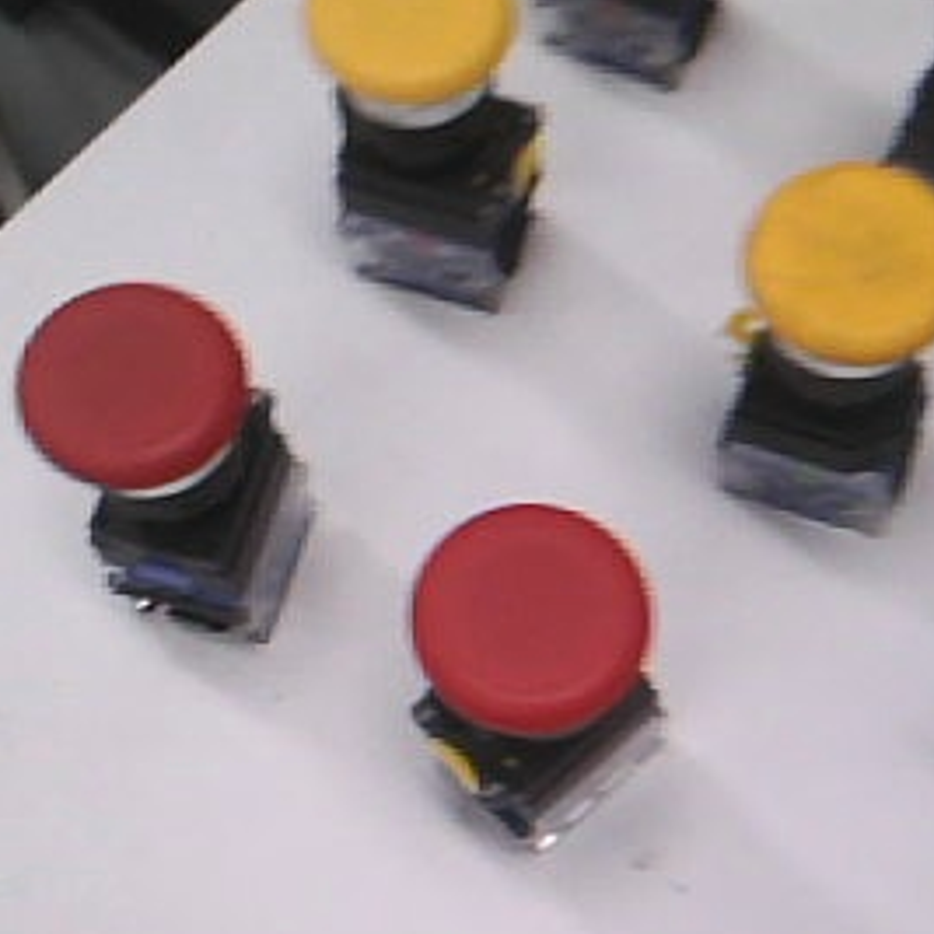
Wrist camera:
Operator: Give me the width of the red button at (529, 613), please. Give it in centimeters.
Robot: Roughly 3.6 cm.
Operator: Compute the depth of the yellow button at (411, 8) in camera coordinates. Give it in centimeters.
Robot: It's about 30.3 cm away.
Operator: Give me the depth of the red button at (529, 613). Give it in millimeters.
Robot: I'd say 265 mm.
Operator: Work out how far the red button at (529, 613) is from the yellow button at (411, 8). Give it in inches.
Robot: Somewhere around 4.6 in.
